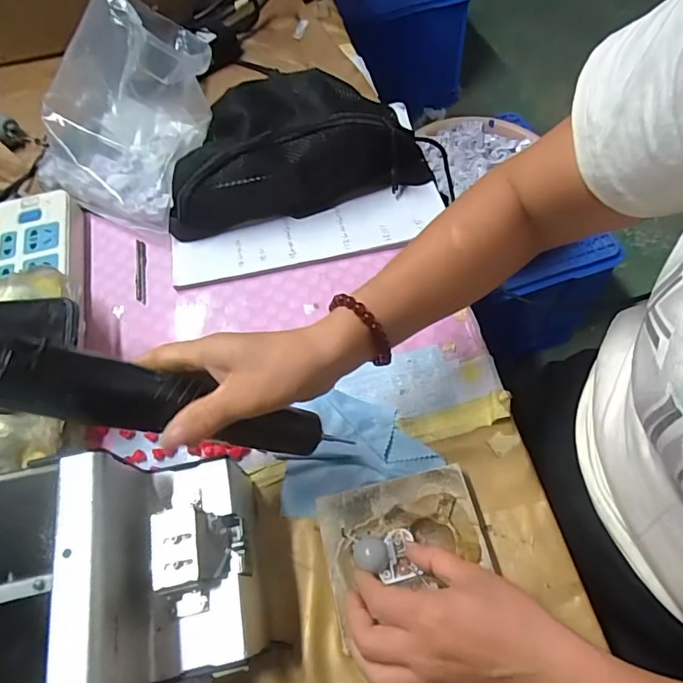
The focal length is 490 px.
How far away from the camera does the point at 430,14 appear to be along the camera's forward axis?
5.711 ft

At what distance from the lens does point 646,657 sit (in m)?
0.363

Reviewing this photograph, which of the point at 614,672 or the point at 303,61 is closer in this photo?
the point at 614,672

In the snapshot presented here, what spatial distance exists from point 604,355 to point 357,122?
0.329 metres

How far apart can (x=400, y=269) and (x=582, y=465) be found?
213 mm

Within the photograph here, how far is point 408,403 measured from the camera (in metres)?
0.435

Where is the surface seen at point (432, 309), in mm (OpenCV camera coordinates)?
(65, -22, 341)

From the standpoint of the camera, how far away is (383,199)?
546mm

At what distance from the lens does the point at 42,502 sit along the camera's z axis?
1.113 ft

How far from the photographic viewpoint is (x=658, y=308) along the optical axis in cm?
22.5

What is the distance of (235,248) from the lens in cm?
53.7

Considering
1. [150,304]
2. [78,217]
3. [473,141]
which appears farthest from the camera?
[473,141]

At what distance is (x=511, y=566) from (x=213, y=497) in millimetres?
231

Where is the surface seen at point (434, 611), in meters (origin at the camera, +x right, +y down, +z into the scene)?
(0.054, 0.156, 0.279)

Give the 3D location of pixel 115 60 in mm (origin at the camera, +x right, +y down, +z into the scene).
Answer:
(-242, -302, 537)

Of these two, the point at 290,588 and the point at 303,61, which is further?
the point at 303,61

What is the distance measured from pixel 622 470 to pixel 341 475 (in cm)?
20.8

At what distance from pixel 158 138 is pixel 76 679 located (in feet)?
1.799

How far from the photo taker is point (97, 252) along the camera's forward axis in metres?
0.560

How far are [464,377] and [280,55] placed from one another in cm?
56.7

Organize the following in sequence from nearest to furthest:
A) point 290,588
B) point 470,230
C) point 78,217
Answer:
point 470,230 → point 290,588 → point 78,217

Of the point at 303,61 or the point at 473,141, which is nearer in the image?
the point at 303,61

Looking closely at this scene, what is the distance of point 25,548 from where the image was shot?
33.1cm
